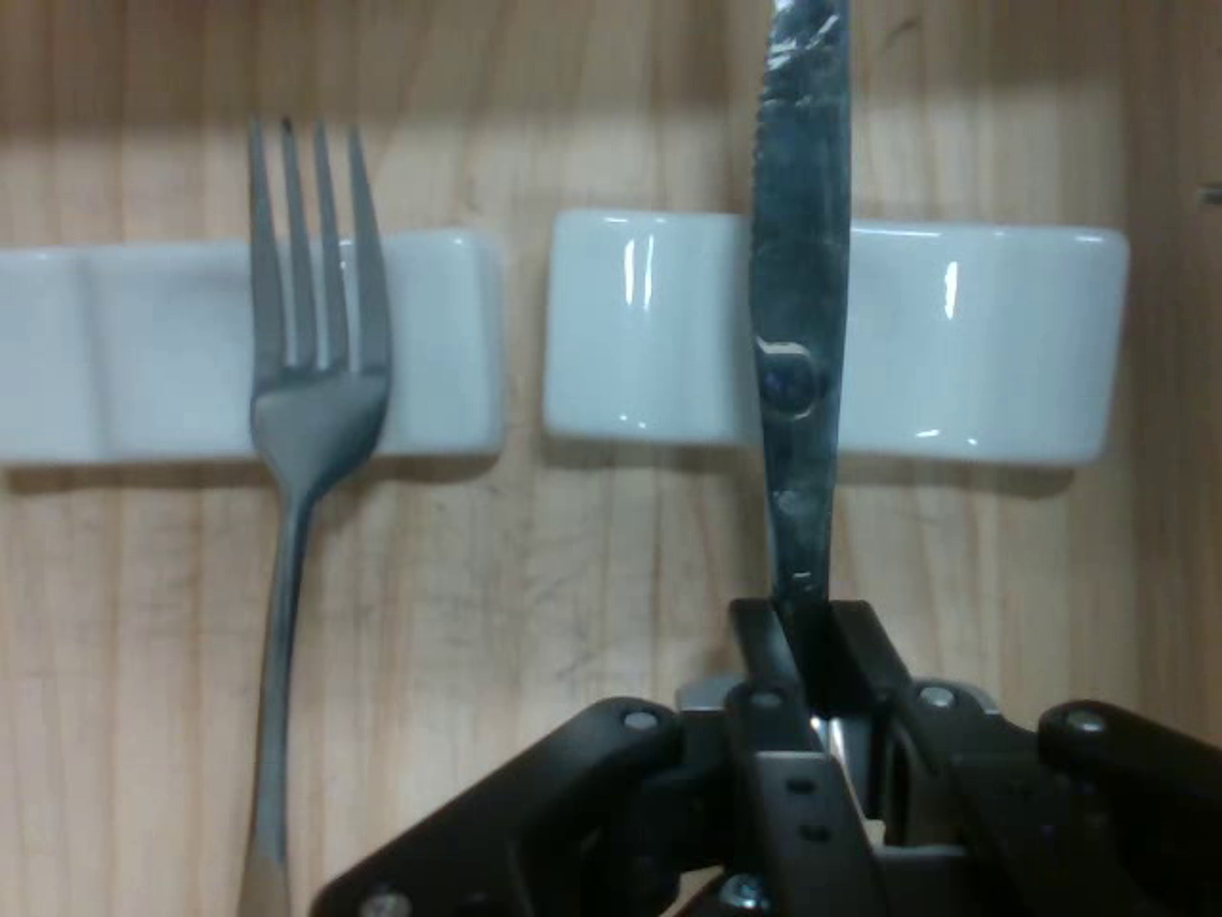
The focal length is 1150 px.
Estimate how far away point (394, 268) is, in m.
0.230
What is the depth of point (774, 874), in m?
0.098
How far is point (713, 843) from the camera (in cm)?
13.7
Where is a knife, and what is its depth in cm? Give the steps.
Location: (799, 220)
Edges: (752, 305), (847, 308)
Apparent size = √((847 - 752)² + (308 - 305)²) = 95 px
Actual size ≈ 1.5 cm
Depth = focal length · actual size / apparent size = 1150 · 1.5 / 95 = 18.2 cm
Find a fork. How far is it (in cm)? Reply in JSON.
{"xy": [319, 392], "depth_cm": 23.0}
